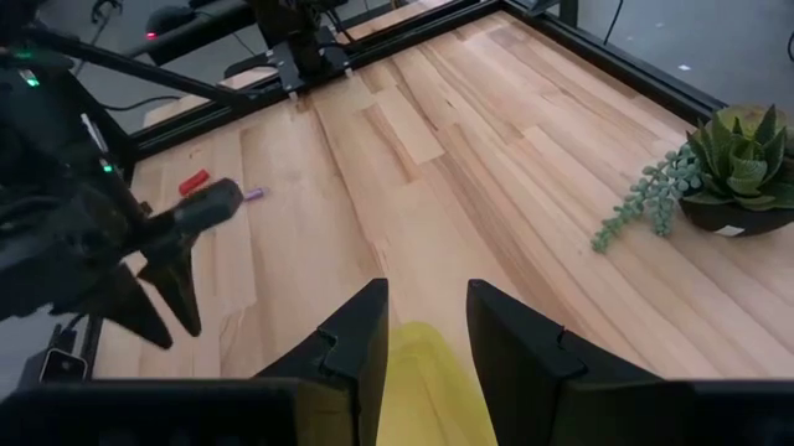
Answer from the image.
**The plant pot at x=728, y=221 is to the right of the end effector, true? (Y/N)**
Y.

**With 100 mm more along my pointing direction, would I still be short of the plant pot at x=728, y=221? (Y/N)**
Y.

